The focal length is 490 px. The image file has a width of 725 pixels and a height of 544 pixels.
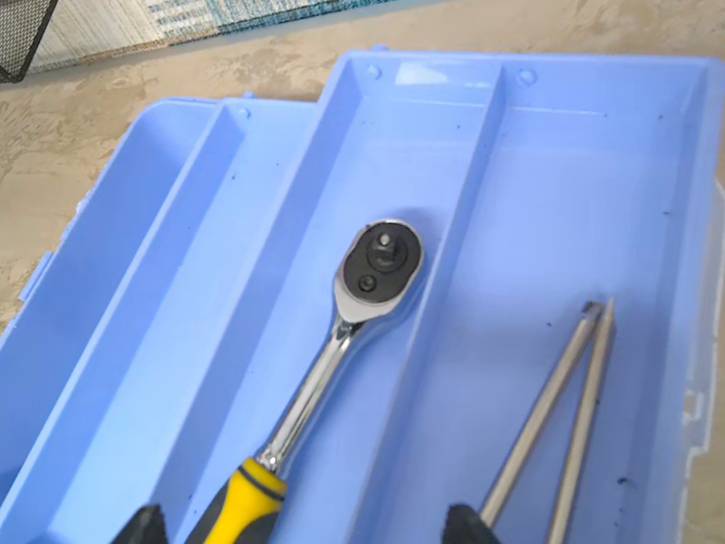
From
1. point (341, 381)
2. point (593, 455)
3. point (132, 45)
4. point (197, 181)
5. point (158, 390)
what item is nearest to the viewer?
point (593, 455)

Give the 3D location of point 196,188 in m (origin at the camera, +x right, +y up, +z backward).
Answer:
(-0.087, 0.041, -0.246)

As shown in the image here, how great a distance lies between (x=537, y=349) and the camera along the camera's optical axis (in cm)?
15.1

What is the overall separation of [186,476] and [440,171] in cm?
13.1

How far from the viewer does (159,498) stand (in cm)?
14.3

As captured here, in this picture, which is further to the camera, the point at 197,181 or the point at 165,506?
the point at 197,181

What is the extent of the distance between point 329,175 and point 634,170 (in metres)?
0.102

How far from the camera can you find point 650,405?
0.424ft

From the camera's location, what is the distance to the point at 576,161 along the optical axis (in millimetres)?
175

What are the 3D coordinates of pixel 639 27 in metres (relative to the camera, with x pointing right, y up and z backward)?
(0.170, 0.143, -0.328)

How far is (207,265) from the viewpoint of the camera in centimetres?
23.7

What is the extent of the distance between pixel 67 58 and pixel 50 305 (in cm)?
40.2

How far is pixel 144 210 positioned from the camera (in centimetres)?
32.7

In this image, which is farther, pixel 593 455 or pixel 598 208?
pixel 598 208

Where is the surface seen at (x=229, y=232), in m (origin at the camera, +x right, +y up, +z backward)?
(-0.068, 0.019, -0.243)

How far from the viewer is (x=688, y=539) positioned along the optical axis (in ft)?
0.704

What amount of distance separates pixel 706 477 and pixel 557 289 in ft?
0.414

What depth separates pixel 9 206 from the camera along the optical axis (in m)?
0.439

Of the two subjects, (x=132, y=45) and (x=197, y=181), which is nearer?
(x=197, y=181)

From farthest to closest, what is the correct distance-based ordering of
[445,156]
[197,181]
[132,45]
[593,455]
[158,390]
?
[132,45]
[197,181]
[158,390]
[445,156]
[593,455]

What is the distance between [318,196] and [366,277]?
46mm

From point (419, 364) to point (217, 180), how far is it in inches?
6.20

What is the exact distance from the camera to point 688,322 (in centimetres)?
13.0
